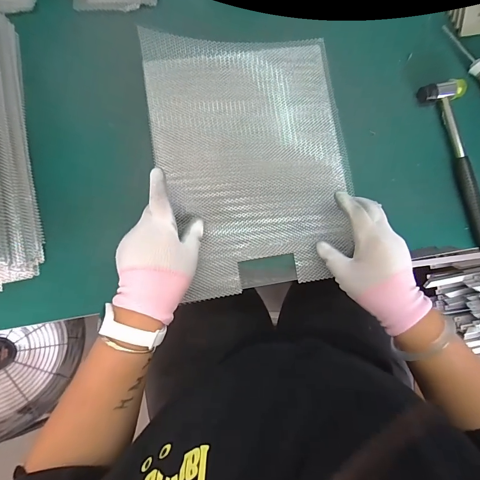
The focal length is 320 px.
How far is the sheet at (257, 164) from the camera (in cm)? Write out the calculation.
Opposite edges: (146, 28), (194, 302)
Real size: about 36.8 cm
Apparent size = sqrt((194 - 146)^2 + (302 - 28)^2) = 278 px
Depth = focal length * real size / apparent size = 320 * 36.8 / 278 = 42.4 cm
